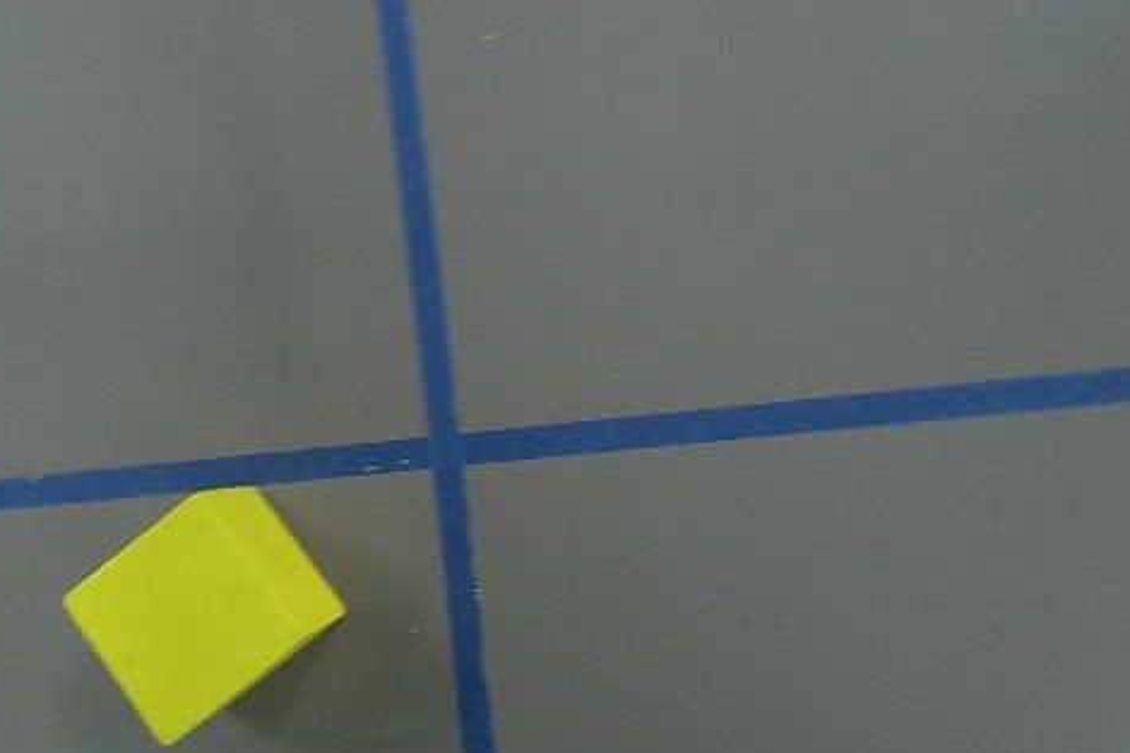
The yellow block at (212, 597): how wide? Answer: Around 0.063 metres.
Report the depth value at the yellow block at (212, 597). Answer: Around 0.299 metres.
